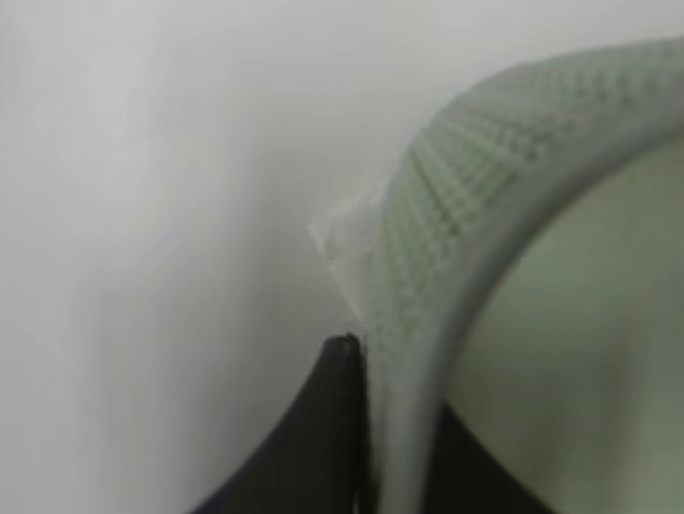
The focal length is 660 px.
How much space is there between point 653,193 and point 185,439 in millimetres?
159

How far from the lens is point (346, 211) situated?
0.685 feet

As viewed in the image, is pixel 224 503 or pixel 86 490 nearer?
pixel 224 503

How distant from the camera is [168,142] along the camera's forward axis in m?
0.201

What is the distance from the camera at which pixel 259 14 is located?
197 mm

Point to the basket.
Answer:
[487,168]

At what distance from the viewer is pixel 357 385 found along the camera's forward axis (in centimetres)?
10.3

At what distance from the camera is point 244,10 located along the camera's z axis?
196 millimetres

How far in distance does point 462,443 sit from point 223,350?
0.468 feet

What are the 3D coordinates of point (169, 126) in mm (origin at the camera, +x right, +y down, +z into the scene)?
(-52, -40, 200)

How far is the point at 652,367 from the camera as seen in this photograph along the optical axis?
6.77 inches

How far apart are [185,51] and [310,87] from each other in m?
0.039

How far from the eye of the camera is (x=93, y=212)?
0.202 m

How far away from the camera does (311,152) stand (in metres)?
0.207

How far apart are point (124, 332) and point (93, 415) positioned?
0.093 ft

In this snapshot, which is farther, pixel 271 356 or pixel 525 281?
pixel 271 356

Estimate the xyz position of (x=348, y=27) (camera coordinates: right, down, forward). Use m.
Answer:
(0.002, -0.071, 0.201)

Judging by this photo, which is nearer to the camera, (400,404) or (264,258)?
(400,404)
